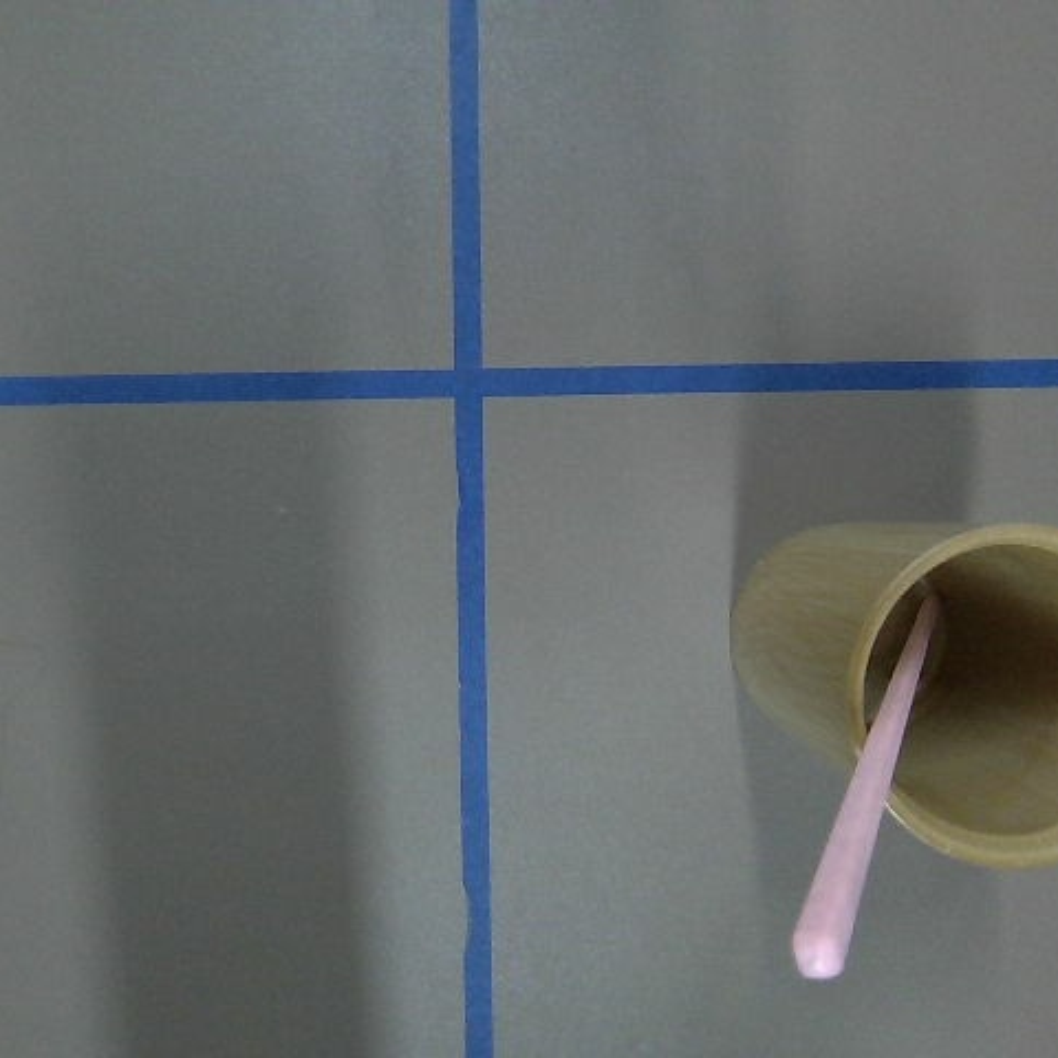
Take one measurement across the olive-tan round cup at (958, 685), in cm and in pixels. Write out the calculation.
Actual size ≈ 7.9 cm
Opposite edges: (958, 525), (958, 858)
Size in pixels = 858 - 525 = 333 px
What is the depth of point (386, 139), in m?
0.361
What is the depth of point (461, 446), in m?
0.365
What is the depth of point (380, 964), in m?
0.370
